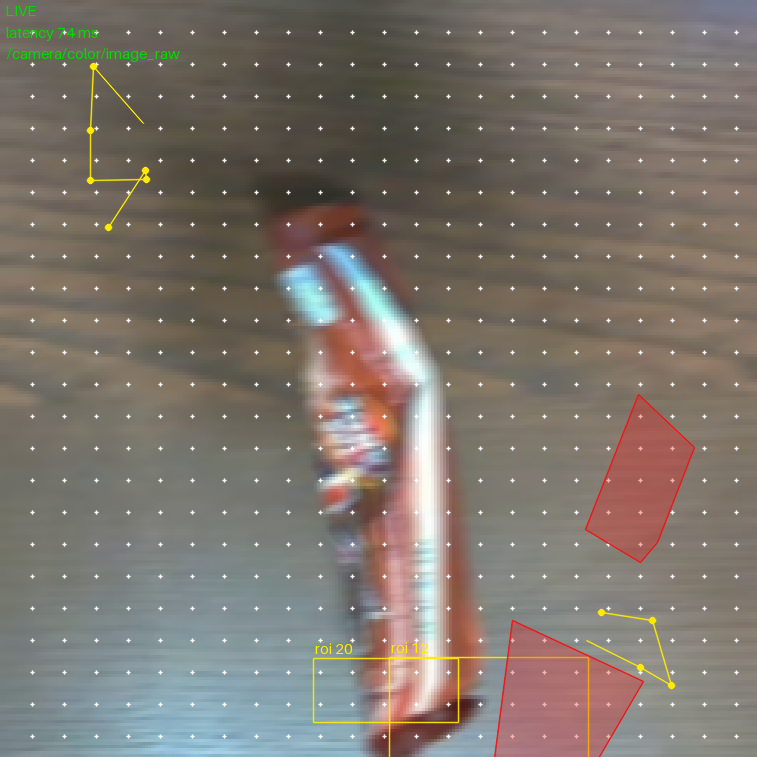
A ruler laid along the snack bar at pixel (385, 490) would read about 18.0 cm.
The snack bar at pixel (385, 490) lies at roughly 25.4 cm from the camera.
